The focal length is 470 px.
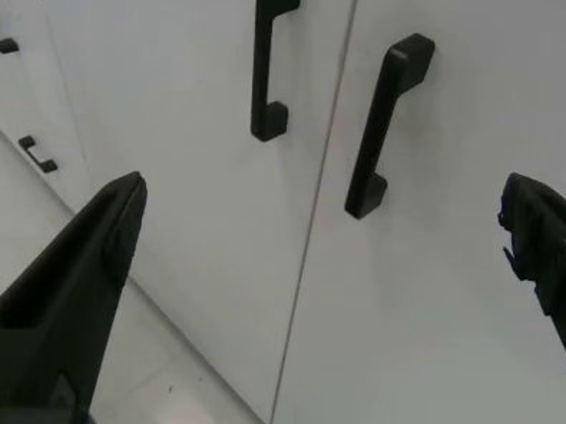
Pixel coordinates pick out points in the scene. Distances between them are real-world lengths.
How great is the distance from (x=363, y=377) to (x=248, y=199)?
168mm

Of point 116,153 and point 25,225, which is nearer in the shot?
point 116,153

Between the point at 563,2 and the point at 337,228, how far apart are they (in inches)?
7.24

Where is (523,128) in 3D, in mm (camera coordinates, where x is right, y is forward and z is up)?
(94, 180, 33)

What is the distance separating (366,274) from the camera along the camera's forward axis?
1.000ft

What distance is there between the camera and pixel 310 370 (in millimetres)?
441

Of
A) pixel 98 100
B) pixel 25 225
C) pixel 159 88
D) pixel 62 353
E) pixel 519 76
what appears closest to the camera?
pixel 62 353

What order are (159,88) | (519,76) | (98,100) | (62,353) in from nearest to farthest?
(62,353)
(519,76)
(159,88)
(98,100)

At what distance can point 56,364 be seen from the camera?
76mm

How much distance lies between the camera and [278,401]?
0.547 m

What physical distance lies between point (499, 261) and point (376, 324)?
0.403 ft

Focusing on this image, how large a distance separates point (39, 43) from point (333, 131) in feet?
1.611

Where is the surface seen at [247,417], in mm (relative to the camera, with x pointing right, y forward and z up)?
(-55, 718, -313)

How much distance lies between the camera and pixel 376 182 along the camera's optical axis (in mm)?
245

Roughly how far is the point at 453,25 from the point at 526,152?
5.9 centimetres

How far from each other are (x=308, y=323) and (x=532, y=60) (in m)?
0.284

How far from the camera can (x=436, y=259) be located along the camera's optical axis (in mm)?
251

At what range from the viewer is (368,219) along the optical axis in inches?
10.87

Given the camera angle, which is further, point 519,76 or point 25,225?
point 25,225

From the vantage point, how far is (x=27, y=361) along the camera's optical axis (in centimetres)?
6.8

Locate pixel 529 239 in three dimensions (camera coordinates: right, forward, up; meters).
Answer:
(0.055, 0.104, -0.006)

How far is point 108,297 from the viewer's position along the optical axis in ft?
0.318

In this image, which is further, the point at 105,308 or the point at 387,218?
the point at 387,218
